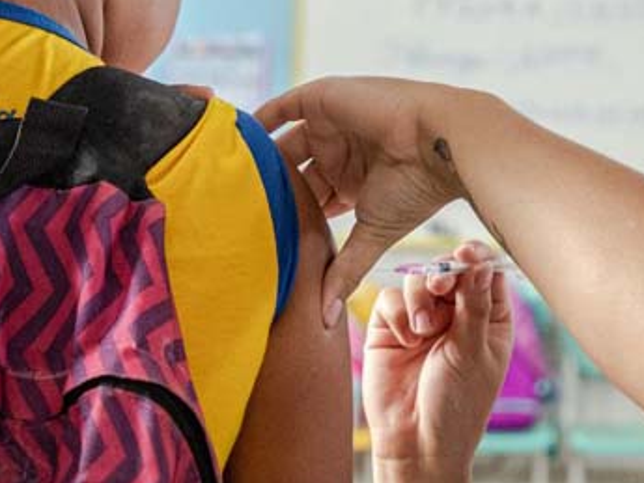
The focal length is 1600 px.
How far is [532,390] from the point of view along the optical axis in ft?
14.3

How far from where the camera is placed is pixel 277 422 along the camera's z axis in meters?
0.93

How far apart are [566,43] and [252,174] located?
3.84 m

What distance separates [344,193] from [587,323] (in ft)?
0.84

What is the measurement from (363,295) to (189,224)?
3.77m

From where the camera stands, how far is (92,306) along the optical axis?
80 cm

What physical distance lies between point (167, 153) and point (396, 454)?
42 centimetres

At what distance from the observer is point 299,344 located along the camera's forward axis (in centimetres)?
92

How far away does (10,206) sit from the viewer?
0.81 m

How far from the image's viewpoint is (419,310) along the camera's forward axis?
1.16m

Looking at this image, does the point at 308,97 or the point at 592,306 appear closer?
the point at 592,306

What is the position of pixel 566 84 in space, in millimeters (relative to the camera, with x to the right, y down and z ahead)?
(703, -452, 4615)

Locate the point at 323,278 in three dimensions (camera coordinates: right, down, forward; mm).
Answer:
(1, 22, 948)

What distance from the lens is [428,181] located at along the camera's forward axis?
99 centimetres

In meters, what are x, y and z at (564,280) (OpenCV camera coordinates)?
(0.13, 0.02, 0.83)

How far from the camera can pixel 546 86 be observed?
4.61 m

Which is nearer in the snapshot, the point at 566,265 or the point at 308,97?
the point at 566,265

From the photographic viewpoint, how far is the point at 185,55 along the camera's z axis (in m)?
4.76

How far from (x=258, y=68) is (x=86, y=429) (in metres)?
4.04

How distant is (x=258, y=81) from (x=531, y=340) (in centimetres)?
112
